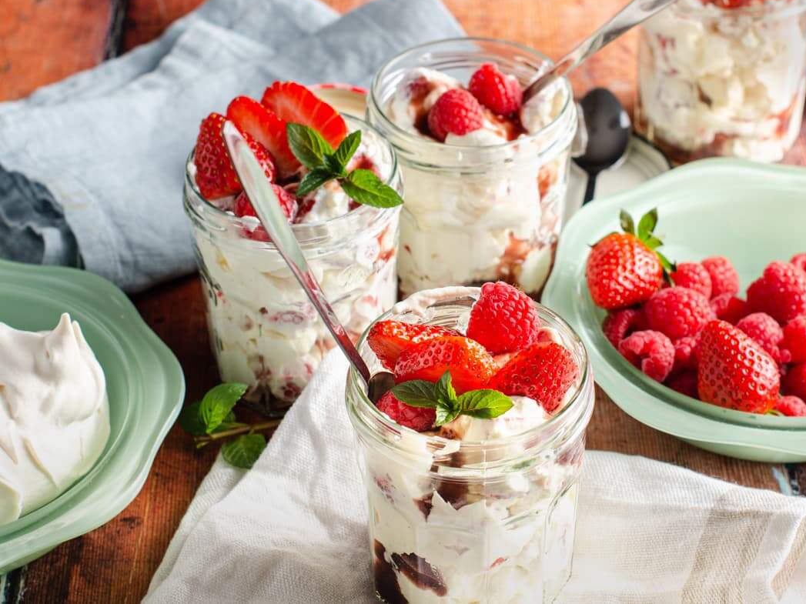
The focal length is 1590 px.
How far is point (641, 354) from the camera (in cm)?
63.3
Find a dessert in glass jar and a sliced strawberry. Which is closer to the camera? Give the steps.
Dessert in glass jar: at (319, 223), depth ≈ 59.5 cm
Sliced strawberry: at (445, 360), depth ≈ 51.3 cm
Comparison: 51.3 < 59.5
Answer: sliced strawberry
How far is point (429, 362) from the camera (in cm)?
51.6
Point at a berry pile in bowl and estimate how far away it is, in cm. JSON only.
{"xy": [752, 326], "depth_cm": 63.9}
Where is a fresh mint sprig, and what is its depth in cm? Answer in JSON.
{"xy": [451, 400], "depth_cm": 50.4}
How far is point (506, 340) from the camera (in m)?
0.536
